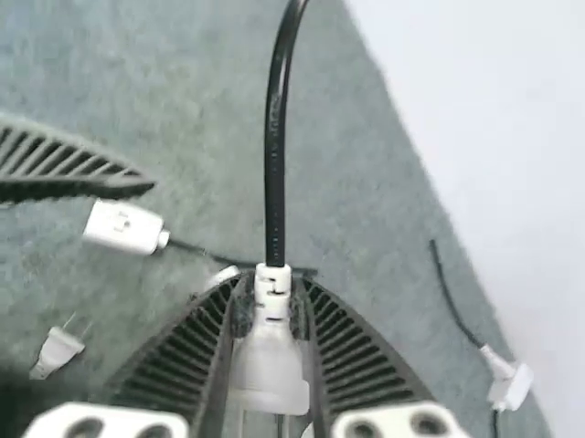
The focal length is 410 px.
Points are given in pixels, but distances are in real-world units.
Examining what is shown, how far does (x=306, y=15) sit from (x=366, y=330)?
0.447 m

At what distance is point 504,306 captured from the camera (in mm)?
462

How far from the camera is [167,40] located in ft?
1.237

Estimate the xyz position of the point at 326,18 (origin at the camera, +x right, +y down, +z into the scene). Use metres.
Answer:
(0.028, -0.233, 0.480)

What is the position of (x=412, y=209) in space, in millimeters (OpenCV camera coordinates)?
(123, -11, 460)

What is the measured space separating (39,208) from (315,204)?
22.7 cm

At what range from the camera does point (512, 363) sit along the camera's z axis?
1.456 feet

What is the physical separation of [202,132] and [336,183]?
0.141 meters

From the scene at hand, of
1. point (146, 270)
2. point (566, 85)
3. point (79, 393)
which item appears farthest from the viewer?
point (566, 85)

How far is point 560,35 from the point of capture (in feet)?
1.107

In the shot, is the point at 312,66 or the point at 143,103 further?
the point at 312,66

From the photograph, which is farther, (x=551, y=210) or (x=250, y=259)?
(x=551, y=210)

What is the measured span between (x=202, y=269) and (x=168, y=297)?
0.033 metres

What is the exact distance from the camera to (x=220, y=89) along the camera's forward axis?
389mm

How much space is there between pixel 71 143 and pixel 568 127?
381mm

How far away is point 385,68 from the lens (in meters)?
0.489

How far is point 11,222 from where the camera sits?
28.3 centimetres

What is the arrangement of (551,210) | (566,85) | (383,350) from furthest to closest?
(551,210)
(566,85)
(383,350)

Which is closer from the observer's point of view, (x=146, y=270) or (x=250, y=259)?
(x=146, y=270)

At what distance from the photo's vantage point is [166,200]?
336mm

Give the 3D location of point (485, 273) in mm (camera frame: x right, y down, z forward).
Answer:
(207, 61, 467)

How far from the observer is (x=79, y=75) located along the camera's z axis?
0.332m

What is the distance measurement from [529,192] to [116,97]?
38.4cm
